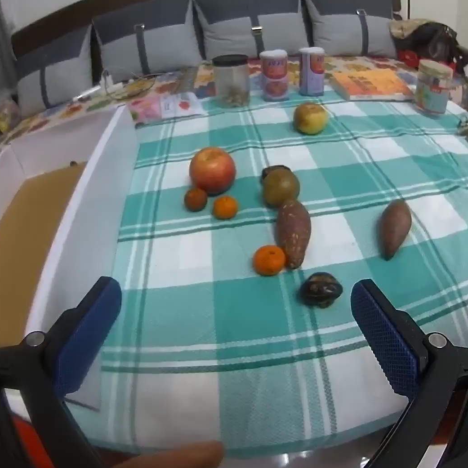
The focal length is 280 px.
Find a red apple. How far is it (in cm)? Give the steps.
Position in the image: (211, 169)
Endpoints: (192, 157), (232, 182)
Apparent size = sqrt((232 - 192)^2 + (182 - 157)^2) = 47 px
Physical size ≈ 6.5 cm
Depth = focal length * physical size / apparent size = 280 * 6.5 / 47 = 38.7 cm
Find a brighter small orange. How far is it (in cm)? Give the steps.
Position in the image: (269, 259)
Endpoints: (252, 260), (285, 260)
Apparent size = 285 - 252 = 33 px
Physical size ≈ 3.3 cm
Depth = focal length * physical size / apparent size = 280 * 3.3 / 33 = 28.0 cm
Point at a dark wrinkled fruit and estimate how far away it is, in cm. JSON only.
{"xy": [322, 289], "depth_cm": 23.6}
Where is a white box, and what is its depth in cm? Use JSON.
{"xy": [102, 139], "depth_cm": 36.7}
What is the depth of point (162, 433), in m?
0.167
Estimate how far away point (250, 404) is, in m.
0.184
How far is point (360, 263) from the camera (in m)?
0.277
